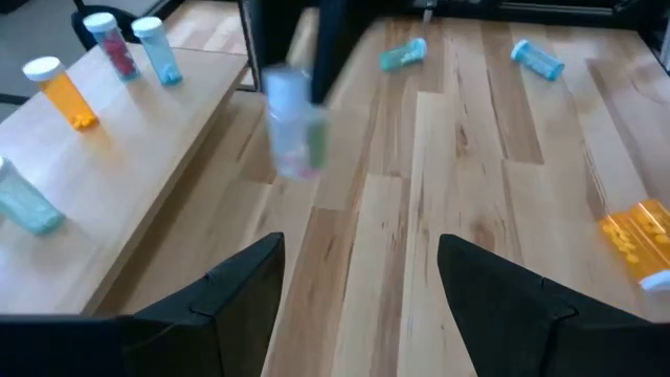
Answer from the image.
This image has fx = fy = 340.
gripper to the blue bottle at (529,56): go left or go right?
right
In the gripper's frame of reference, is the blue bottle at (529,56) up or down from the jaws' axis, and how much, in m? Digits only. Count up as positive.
0.071
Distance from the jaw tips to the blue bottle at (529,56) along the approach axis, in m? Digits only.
0.374
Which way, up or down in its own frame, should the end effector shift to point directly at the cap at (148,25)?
up
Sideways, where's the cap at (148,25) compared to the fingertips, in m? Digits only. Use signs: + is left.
0.190
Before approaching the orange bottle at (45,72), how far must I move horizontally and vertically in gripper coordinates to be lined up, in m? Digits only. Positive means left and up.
[0.248, 0.053]
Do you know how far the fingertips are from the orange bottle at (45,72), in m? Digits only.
0.318
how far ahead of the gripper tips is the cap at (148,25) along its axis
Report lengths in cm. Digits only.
25.5
